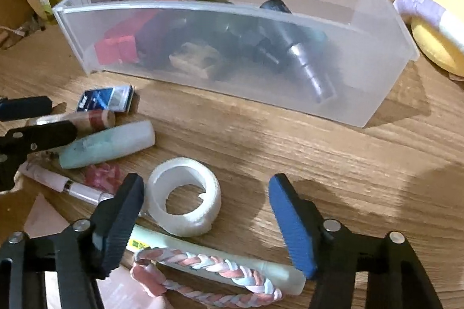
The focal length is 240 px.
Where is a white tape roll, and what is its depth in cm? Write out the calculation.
Pixel: (173, 173)
Opposite edges: (147, 202), (220, 191)
Size in pixels = √((220 - 147)² + (202 - 191)²) = 74 px
Real size ≈ 3.6 cm
Depth = focal length × real size / size in pixels = 240 × 3.6 / 74 = 11.7 cm
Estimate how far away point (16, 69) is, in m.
0.255
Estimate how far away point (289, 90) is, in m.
0.148
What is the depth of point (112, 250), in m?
0.068
